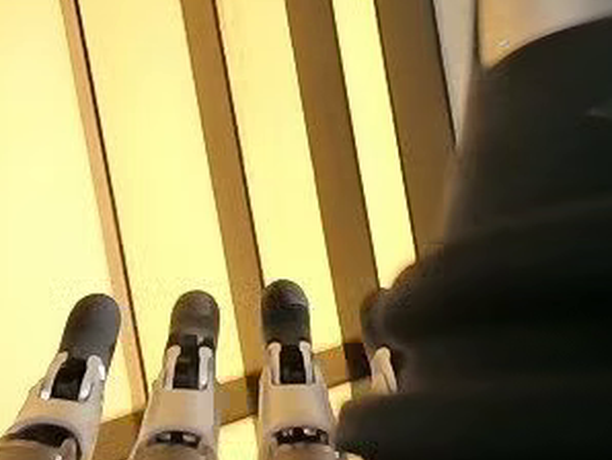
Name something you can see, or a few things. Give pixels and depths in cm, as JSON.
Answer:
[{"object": "yellow wall", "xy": [101, 62], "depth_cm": 65.8}]

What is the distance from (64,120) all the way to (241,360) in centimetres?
34.7

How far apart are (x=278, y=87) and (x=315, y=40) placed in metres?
0.082

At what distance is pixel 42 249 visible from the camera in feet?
2.086

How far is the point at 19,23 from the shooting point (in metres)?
0.603

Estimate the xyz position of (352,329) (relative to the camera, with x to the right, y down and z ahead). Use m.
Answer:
(0.057, 0.125, 0.842)

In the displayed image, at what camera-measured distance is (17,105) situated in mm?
610

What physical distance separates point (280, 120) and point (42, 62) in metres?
0.285

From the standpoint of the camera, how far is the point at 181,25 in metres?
0.695

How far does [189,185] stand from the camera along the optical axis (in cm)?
71.8

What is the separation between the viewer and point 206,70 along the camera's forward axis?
71.5cm

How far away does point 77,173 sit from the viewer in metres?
0.645

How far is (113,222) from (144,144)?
0.094 metres

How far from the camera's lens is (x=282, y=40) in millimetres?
756

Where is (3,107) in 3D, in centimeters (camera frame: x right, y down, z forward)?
(-30.7, -12.3, 60.4)
